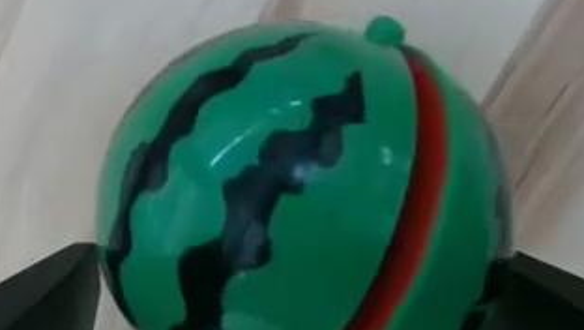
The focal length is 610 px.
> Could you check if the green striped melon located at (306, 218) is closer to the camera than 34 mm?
No
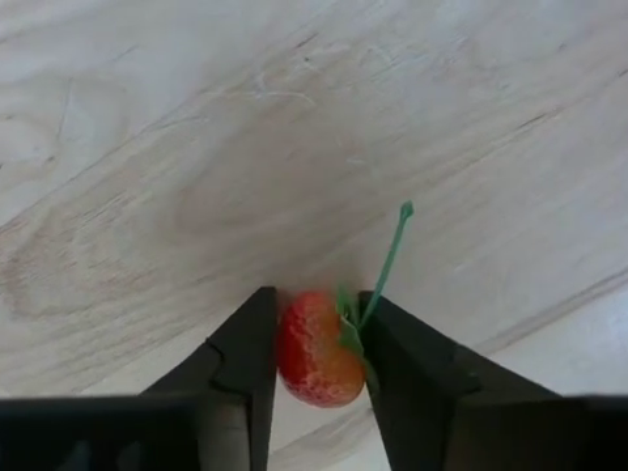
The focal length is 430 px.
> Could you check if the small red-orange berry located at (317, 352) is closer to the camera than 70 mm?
No
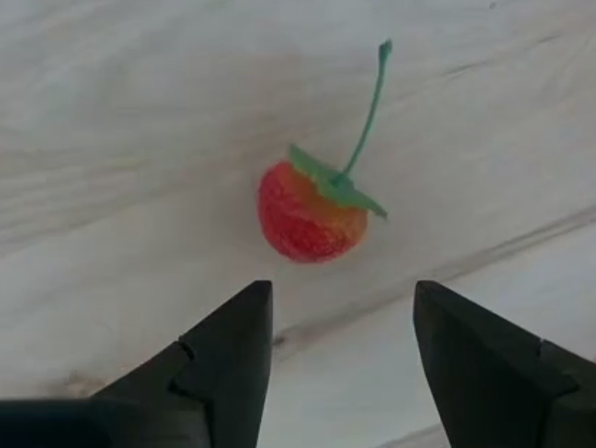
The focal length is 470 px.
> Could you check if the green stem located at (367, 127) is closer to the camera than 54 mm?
No
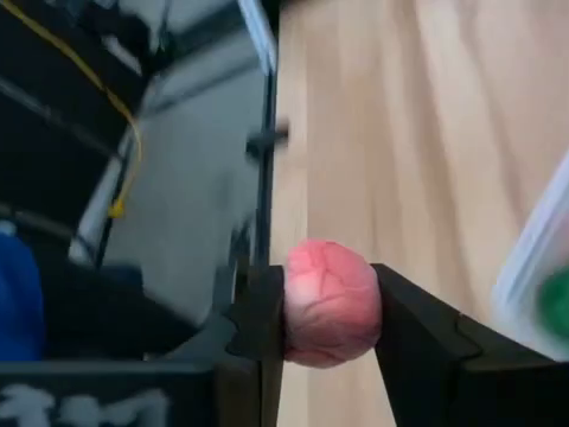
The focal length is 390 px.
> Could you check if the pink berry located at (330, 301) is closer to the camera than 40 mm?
No
